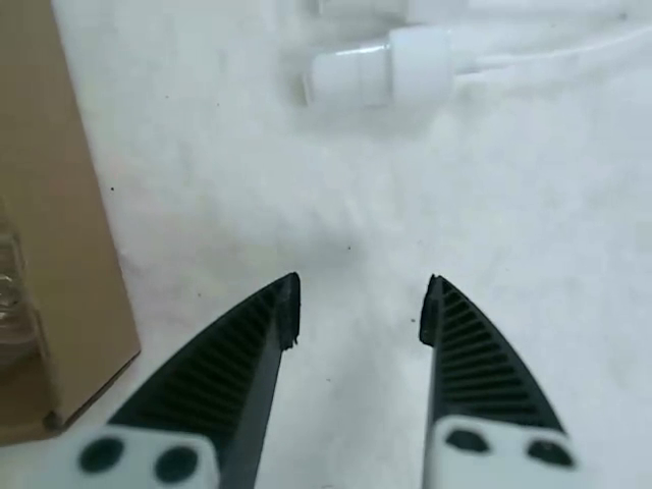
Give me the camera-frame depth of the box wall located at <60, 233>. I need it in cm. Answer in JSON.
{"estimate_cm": 11.8}
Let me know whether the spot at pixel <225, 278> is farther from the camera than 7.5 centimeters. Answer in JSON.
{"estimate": true}
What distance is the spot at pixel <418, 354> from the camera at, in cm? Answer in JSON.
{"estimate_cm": 15.6}
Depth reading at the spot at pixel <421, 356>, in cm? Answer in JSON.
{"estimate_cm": 15.6}
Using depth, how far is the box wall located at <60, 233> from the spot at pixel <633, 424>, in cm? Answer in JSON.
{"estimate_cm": 19.0}
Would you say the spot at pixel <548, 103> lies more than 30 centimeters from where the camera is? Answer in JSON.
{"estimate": false}
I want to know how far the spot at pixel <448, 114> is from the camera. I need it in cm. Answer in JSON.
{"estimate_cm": 14.4}
